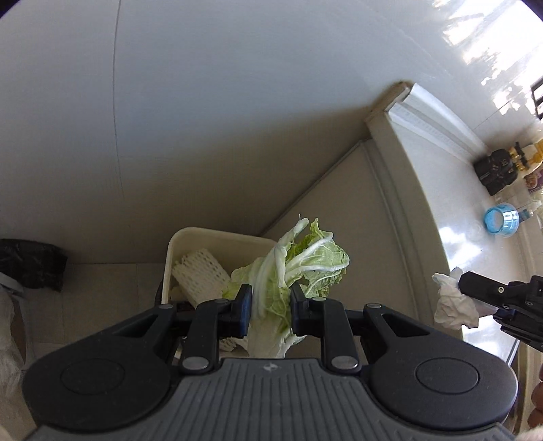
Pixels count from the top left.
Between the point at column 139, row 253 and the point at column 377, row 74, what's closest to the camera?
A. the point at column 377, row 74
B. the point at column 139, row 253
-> A
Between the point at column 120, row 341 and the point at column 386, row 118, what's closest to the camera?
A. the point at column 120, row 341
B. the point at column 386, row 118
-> A
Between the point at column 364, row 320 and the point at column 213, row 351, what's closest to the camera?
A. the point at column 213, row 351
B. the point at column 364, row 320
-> A
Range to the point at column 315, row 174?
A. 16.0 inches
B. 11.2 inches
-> A
